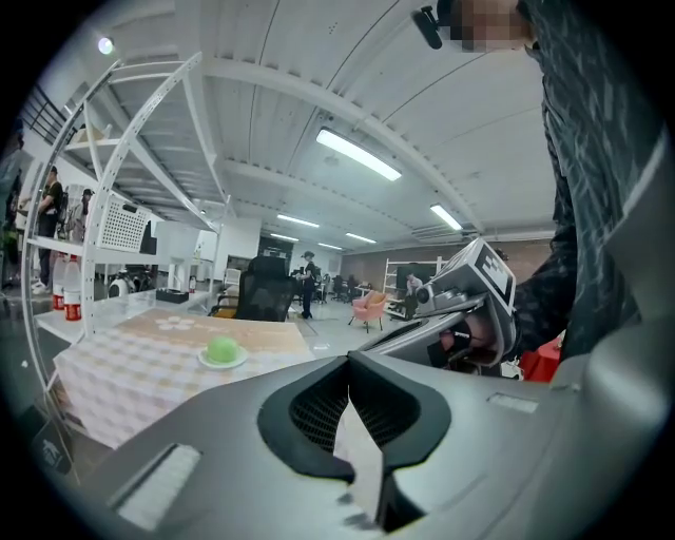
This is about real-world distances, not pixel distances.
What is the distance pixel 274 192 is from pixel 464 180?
4007mm

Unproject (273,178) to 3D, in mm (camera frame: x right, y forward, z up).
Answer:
(-1310, 2752, 1827)

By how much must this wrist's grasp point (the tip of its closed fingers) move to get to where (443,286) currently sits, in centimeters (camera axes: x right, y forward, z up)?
(10.7, 4.9, 3.6)

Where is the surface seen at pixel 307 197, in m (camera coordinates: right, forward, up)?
(-0.812, 3.712, 1.830)

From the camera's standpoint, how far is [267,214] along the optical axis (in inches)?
192.52

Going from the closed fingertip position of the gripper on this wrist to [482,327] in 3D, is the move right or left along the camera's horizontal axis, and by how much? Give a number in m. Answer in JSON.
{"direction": "right", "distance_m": 0.119}

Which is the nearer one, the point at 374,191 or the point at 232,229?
the point at 374,191

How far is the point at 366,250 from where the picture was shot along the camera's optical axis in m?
6.076

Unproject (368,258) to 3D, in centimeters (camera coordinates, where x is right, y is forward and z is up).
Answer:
(106.8, 589.1, 45.8)

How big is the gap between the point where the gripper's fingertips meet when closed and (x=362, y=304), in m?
3.666

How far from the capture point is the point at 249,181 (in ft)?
10.161

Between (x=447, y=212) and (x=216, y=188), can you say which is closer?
(x=216, y=188)

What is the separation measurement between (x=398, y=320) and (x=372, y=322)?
1.043m

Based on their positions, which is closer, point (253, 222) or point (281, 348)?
point (281, 348)

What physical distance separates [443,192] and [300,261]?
456.9cm

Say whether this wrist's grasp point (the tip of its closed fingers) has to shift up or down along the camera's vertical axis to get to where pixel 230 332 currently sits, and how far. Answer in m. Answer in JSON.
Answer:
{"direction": "down", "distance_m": 0.210}

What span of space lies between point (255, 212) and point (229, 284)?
265.9 centimetres

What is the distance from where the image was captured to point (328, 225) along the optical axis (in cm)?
542.8

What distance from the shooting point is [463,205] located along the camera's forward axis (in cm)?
248.7

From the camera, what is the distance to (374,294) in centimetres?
376.1

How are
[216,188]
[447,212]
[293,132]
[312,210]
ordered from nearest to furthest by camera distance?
1. [216,188]
2. [293,132]
3. [447,212]
4. [312,210]

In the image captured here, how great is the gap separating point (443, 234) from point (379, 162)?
3.199m

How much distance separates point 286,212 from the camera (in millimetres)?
4746

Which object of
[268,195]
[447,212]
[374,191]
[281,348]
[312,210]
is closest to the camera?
[281,348]

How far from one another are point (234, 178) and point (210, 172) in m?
2.521

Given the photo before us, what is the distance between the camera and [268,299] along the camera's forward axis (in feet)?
3.905

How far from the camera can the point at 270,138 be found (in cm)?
187.5
